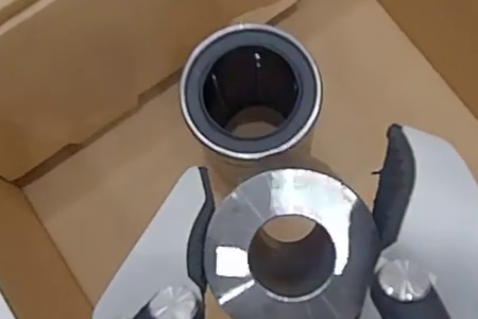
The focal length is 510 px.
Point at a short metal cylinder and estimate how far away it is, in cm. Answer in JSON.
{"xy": [252, 84], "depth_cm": 20.9}
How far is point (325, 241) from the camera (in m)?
0.11
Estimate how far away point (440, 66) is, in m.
0.24
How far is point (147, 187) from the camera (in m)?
0.24
